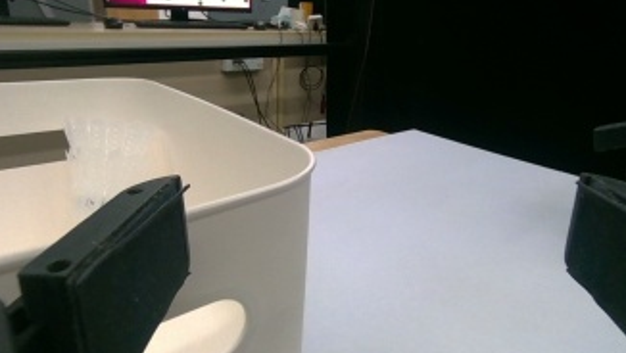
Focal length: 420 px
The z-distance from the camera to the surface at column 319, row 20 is 1.890 metres.
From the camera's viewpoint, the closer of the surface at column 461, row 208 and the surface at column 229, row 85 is the surface at column 461, row 208.
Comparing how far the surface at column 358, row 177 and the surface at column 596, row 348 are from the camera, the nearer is the surface at column 596, row 348.
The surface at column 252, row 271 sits 0.146 metres from the camera.
